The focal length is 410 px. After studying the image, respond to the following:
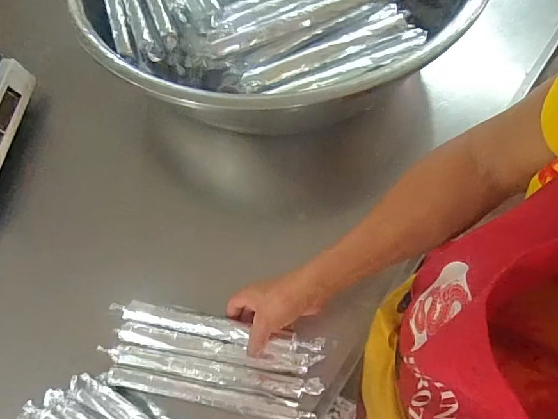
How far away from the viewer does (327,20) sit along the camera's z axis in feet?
2.013

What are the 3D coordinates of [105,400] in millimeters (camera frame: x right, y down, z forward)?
(-222, 243, 524)

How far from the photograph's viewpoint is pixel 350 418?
3.792 feet

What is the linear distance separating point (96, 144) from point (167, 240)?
9.75 inches

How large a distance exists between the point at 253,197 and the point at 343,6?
0.421 metres

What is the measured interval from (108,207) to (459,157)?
0.703 meters

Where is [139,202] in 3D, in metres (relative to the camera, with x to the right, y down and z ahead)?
(-0.295, -0.014, 0.866)

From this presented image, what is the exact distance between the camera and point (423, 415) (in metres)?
0.325

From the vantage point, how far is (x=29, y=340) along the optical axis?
31.67 inches

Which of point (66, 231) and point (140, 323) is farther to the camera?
point (66, 231)

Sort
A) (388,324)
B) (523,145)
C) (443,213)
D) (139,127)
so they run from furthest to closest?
(139,127), (388,324), (443,213), (523,145)

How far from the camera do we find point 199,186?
2.845 ft

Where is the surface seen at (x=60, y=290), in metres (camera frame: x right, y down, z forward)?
(-0.451, 0.167, 0.847)

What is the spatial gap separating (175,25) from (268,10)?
14.3 centimetres

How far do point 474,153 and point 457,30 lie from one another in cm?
22.6

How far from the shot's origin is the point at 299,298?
1.518 ft

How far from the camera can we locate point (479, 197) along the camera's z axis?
1.347ft

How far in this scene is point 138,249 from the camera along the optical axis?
89.8cm

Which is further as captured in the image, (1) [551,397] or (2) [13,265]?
(2) [13,265]

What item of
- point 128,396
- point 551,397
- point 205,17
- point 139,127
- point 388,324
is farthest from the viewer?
point 139,127

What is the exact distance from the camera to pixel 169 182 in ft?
2.809
